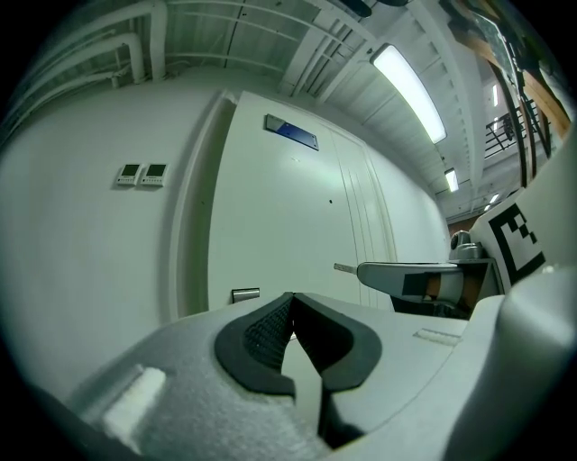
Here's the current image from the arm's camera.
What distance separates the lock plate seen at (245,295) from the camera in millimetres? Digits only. 298
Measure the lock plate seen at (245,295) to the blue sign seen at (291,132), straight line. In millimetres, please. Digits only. 643
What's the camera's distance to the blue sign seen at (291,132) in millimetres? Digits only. 533
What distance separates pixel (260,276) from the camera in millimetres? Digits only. 334
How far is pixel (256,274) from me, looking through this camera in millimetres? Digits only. 332
